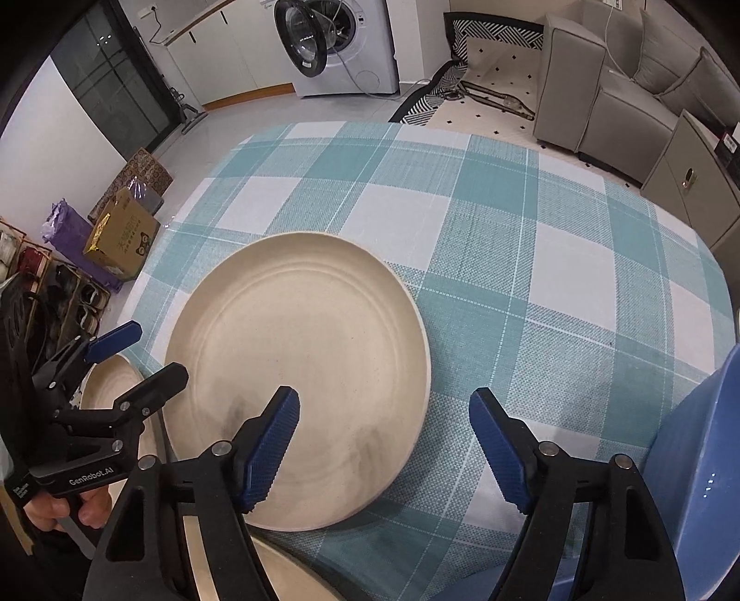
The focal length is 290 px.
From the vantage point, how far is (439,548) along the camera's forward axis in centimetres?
12.8

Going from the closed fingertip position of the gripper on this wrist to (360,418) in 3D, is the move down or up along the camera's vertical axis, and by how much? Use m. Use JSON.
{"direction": "down", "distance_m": 0.023}

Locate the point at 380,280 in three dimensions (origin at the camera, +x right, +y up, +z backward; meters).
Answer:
(-0.002, 0.025, -0.175)

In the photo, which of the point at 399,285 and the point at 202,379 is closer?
the point at 399,285

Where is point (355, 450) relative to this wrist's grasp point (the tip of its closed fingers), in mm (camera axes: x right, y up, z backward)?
(-18, -42, -28)

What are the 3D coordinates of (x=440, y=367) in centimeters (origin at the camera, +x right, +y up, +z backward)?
(3.5, -2.9, -17.0)

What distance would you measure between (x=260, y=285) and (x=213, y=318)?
5.0 centimetres

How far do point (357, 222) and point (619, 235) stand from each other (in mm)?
237

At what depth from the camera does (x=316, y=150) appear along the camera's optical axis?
0.269 meters

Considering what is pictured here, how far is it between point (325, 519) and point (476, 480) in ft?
0.291

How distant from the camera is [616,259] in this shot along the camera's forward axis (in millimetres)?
173

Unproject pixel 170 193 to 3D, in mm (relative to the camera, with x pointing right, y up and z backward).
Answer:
(-1169, 702, -1116)

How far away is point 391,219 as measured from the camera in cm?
21.5

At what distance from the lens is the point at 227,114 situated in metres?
1.390

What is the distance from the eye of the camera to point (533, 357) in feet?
0.531

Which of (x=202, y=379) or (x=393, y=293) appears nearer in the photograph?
(x=393, y=293)

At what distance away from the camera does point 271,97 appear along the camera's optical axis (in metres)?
1.334

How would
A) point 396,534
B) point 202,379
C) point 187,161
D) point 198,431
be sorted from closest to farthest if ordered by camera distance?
point 396,534
point 198,431
point 202,379
point 187,161

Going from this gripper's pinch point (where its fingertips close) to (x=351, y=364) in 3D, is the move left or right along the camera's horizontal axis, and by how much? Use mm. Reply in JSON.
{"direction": "left", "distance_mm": 21}

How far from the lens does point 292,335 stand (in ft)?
0.629

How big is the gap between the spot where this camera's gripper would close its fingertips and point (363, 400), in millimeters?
44

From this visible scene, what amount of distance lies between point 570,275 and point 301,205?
233mm

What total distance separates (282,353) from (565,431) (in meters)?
0.196

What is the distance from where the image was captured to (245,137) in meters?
1.152

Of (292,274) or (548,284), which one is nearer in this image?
(548,284)

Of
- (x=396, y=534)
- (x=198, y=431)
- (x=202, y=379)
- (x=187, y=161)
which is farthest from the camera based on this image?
(x=187, y=161)

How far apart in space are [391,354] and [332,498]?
9.4cm
